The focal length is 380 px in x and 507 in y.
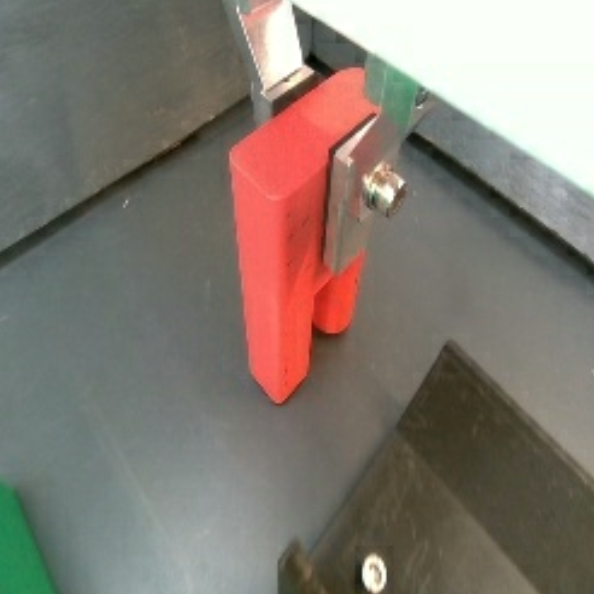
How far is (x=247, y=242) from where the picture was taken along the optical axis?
137mm

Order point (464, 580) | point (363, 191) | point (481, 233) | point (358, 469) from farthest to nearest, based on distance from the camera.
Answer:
point (481, 233) → point (358, 469) → point (464, 580) → point (363, 191)

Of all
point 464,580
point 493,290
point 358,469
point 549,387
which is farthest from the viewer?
point 493,290

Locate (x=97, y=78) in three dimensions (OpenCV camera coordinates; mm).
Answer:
(-128, -105, 238)

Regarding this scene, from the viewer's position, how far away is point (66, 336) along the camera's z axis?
202mm

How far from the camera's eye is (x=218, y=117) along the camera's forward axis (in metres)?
0.293

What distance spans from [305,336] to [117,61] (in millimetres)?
190

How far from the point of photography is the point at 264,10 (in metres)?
0.122

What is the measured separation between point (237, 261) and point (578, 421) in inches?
7.62

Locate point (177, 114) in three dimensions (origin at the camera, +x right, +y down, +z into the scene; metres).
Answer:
(-0.086, -0.098, 0.269)

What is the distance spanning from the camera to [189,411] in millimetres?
187

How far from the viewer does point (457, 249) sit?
0.794ft

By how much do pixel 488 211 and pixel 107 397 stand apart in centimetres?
25.1

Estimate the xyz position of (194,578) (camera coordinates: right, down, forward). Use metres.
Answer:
(-0.042, 0.087, 0.154)

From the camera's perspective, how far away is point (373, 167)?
0.401 feet

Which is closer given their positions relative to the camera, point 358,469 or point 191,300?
point 358,469

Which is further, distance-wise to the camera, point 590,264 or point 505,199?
point 505,199

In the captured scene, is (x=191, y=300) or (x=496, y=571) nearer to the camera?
(x=496, y=571)

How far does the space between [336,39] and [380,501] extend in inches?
10.62

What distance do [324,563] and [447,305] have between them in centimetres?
12.9

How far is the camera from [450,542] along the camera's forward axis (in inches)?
6.24

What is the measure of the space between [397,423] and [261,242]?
0.343 ft

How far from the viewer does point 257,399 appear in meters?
0.191
